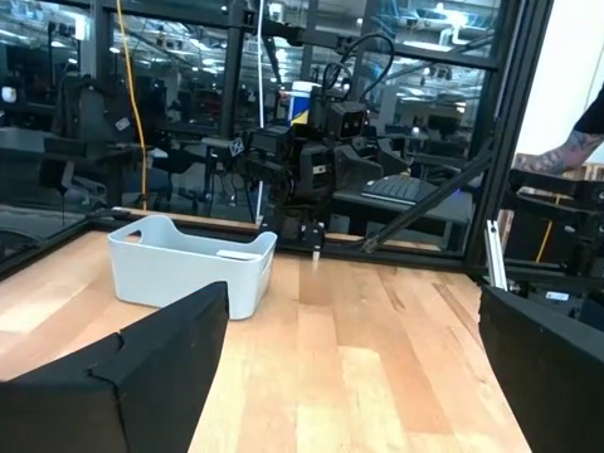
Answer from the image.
What's the range from the camera to the point at (32, 117) in meters? Answer: 3.16 meters
What's the range from the camera to the point at (424, 307) in meters? Answer: 0.62 meters
What's the range from the camera to the point at (40, 43) in meters? Answer: 3.10 meters
What's the range from the camera to the point at (23, 136) in meters? Answer: 2.13 meters
